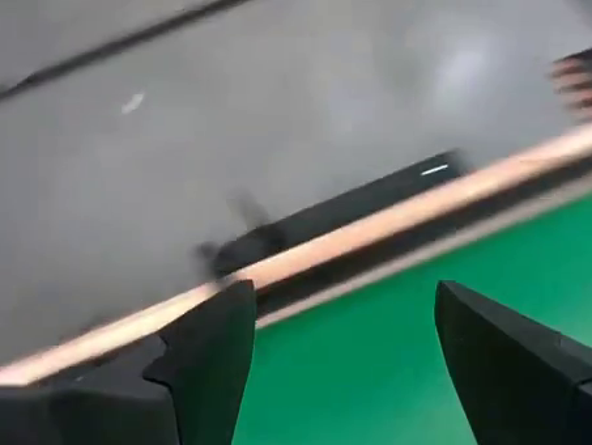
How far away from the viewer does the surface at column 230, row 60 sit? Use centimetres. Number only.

168.1

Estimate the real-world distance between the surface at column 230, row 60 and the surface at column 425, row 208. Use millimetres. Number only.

1502

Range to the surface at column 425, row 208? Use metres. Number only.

0.364

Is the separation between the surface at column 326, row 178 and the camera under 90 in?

Yes.

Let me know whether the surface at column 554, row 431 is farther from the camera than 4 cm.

Yes.

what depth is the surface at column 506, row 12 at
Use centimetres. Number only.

160.1

